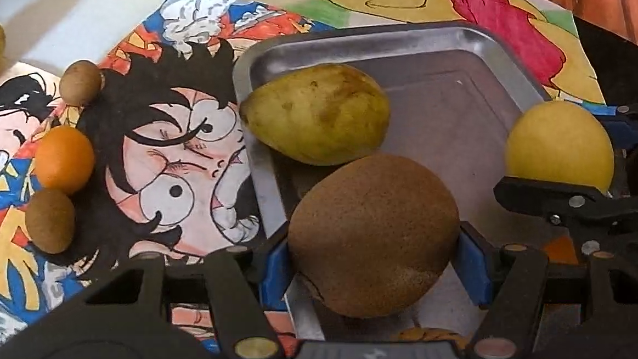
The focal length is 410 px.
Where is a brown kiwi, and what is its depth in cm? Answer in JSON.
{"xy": [373, 232], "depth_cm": 11.9}
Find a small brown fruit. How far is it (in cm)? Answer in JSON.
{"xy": [48, 212], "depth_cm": 13.5}
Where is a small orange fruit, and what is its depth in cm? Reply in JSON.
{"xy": [63, 158], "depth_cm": 15.1}
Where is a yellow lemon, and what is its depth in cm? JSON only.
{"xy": [557, 143], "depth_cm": 17.7}
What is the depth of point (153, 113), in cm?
21.4
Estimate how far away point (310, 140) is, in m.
0.186
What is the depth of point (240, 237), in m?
0.180
